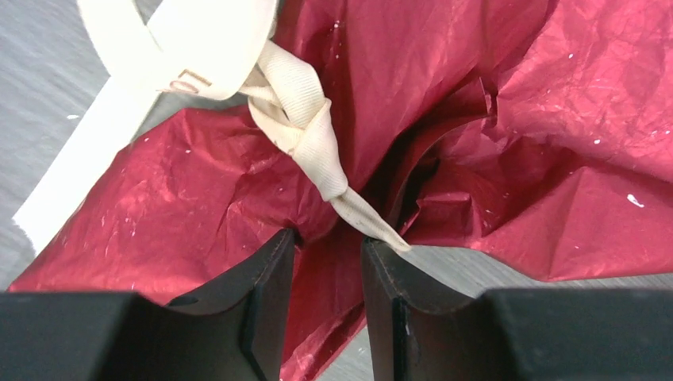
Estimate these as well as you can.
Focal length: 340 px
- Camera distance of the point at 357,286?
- Roughly 156 mm.
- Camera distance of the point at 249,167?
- Roughly 159 mm.
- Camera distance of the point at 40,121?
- Roughly 171 mm.
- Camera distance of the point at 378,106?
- Roughly 123 mm.
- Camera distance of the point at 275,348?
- Roughly 99 mm.
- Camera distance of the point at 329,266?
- Roughly 159 mm.
